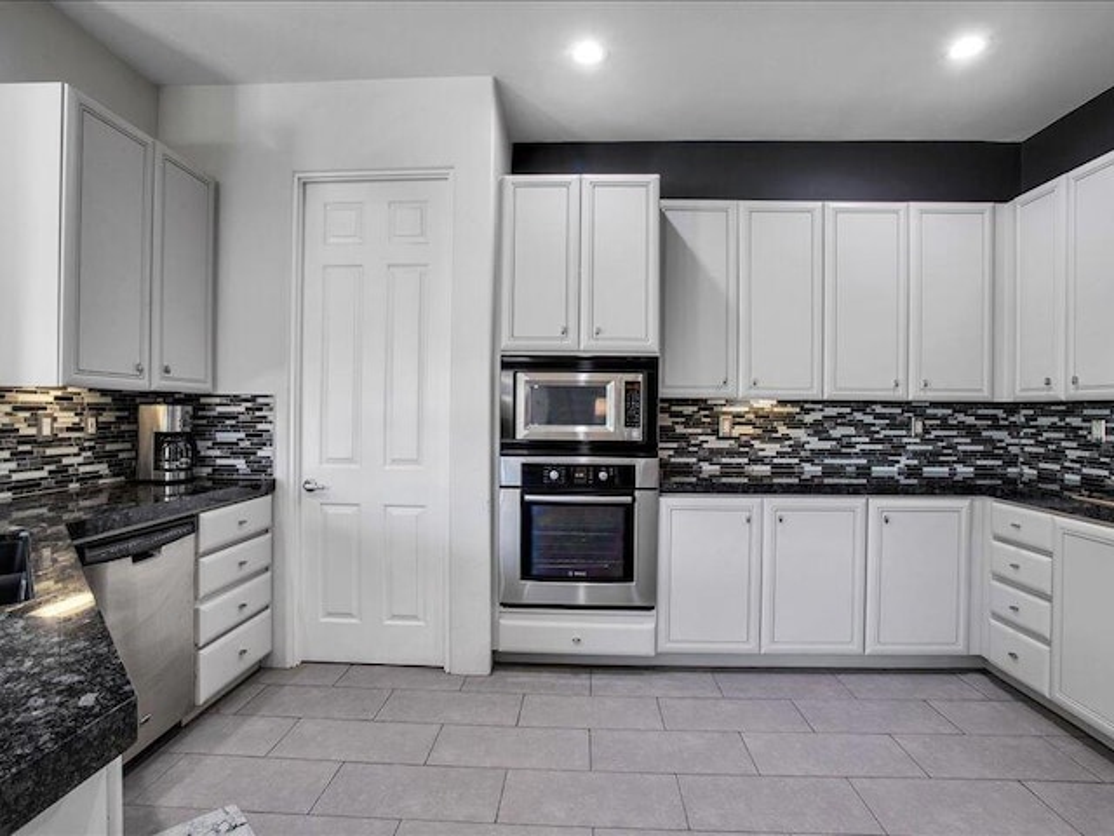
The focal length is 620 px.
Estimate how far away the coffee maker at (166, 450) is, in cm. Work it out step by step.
Edges: (165, 403), (165, 482)
Real size ~ 36.0 cm
Size in pixels = 482 - 403 = 79 px
Distance = focal length * real size / size in pixels = 620 * 36.0 / 79 = 282.5 cm
